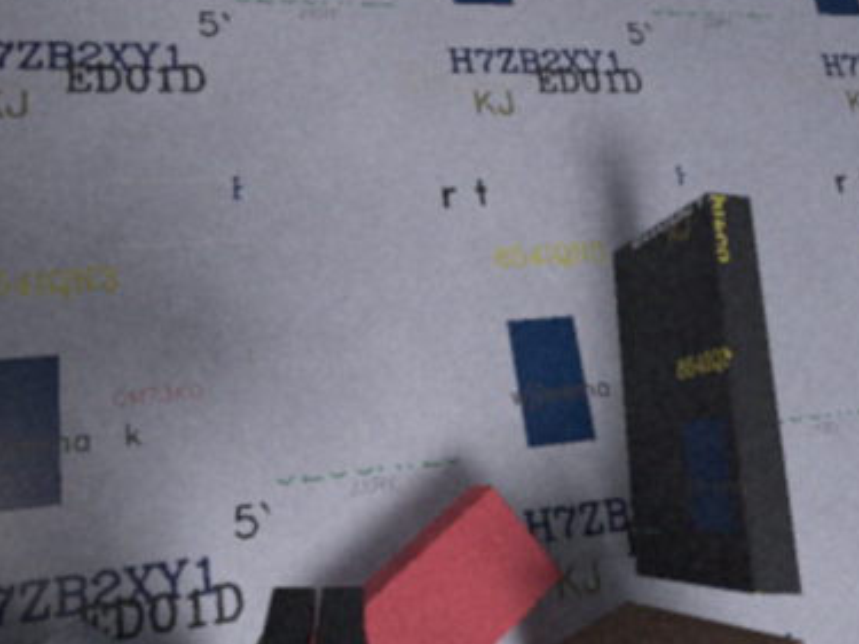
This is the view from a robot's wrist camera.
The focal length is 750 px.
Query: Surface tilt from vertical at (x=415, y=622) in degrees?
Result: 90
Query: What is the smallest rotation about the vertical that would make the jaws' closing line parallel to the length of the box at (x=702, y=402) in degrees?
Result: 89
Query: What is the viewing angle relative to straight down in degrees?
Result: 21
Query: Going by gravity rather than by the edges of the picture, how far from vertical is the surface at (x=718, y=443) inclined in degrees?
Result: 0
